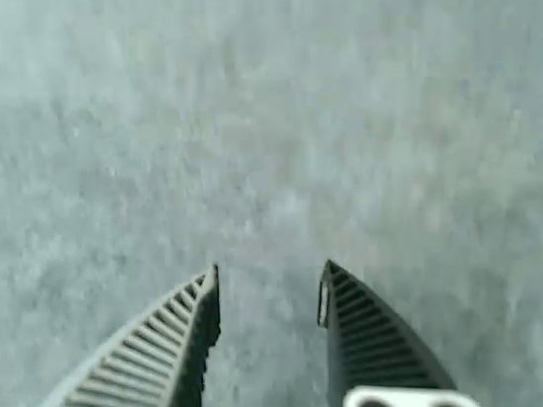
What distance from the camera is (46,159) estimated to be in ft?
0.63

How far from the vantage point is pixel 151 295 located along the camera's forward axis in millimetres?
166

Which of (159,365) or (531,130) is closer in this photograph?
(159,365)

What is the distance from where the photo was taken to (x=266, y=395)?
0.15m

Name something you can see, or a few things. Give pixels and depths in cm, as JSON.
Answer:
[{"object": "grey felt-like table cover", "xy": [270, 115], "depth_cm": 19.4}]

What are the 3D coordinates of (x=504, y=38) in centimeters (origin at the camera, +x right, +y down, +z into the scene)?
(10.7, -7.6, 20.6)

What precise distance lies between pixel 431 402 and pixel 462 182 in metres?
0.12

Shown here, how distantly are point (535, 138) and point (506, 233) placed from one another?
0.150ft

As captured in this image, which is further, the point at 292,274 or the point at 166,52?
the point at 166,52

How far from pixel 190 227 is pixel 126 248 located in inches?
1.03

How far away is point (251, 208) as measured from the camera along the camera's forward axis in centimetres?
17.7

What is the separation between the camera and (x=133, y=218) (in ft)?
0.59

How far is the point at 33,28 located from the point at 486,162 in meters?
0.22

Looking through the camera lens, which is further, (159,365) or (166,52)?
(166,52)

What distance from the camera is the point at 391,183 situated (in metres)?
0.18

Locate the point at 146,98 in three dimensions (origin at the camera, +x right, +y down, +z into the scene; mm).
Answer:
(-57, -48, 201)

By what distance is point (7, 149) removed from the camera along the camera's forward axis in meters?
0.20

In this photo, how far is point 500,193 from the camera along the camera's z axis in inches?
6.92
